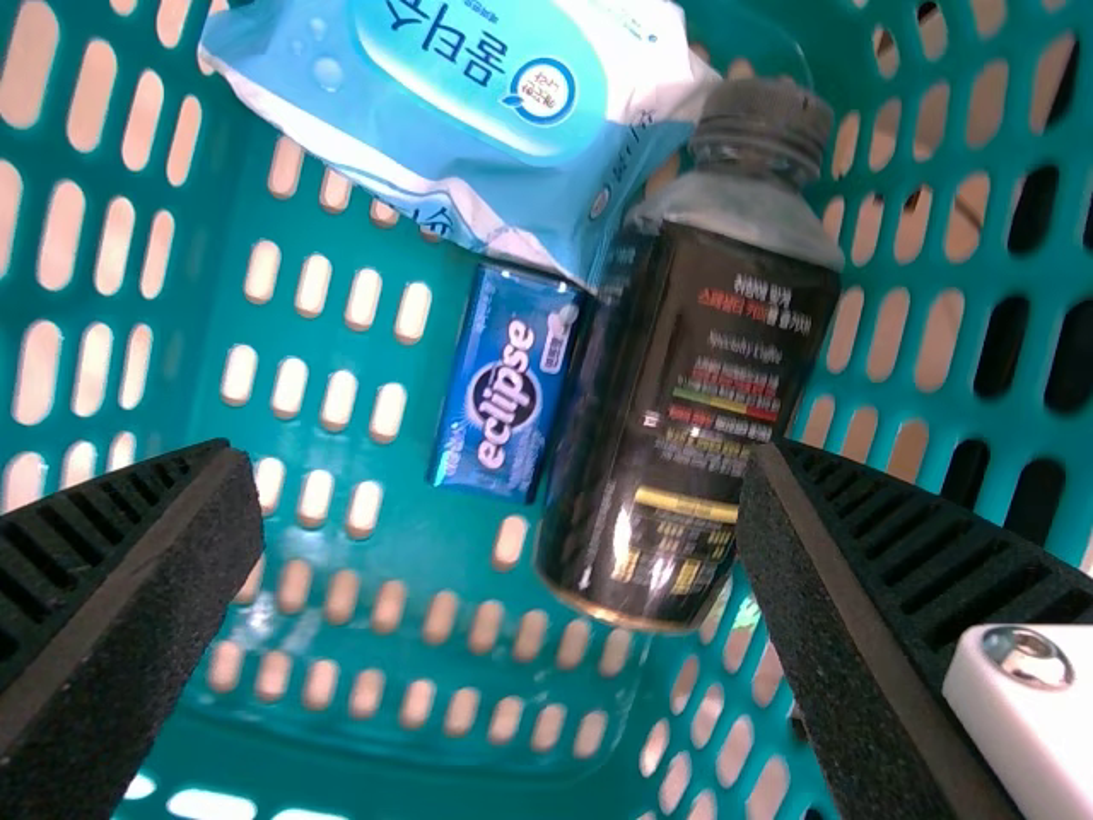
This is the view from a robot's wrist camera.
Q1. Is it false or true that the small blue pack at pixel [508, 390] lies on the side of the dark bottle at pixel [692, 410] opposite the right?
A1. True

Q2. Scanning the photo from right to left, which object comes up first: the small blue pack at pixel [508, 390] or the dark bottle at pixel [692, 410]?
A2. The dark bottle

Q3. Reading the photo row by row from the top, which of the wet wipes pack at pixel [496, 77] or the small blue pack at pixel [508, 390] would you reach first?
A3. The wet wipes pack

